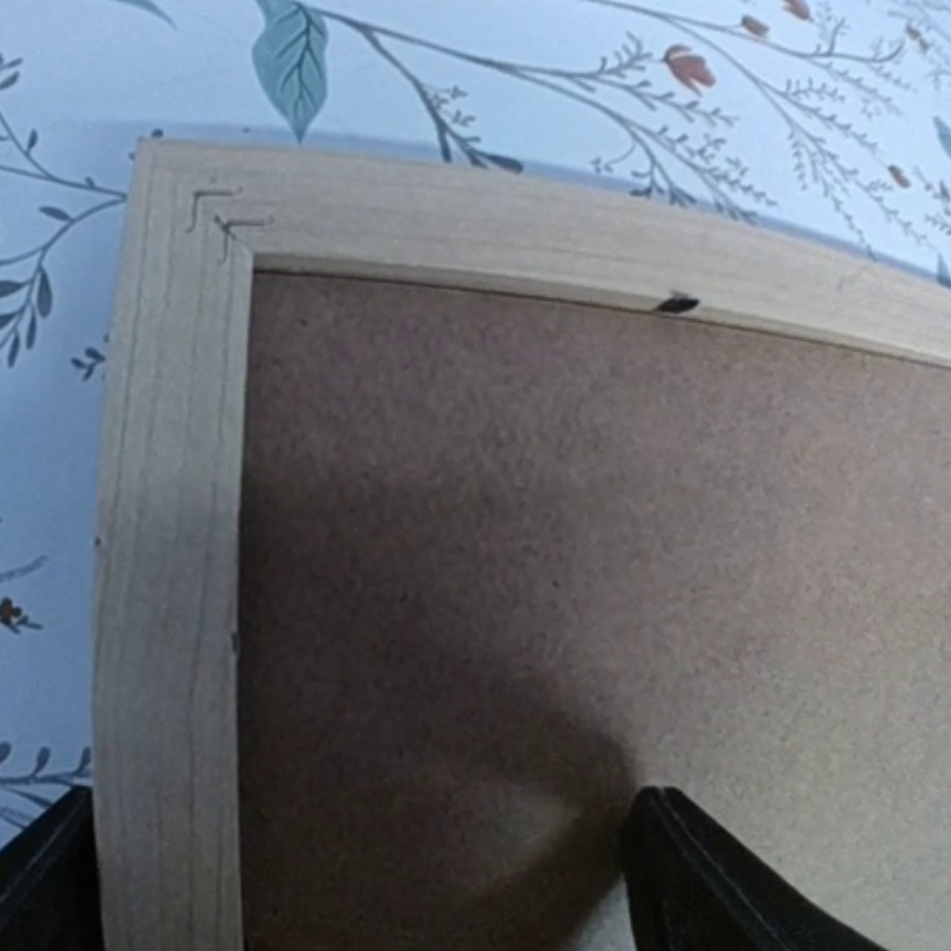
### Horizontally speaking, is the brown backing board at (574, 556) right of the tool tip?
Yep

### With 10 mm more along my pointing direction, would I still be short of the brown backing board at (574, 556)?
Yep

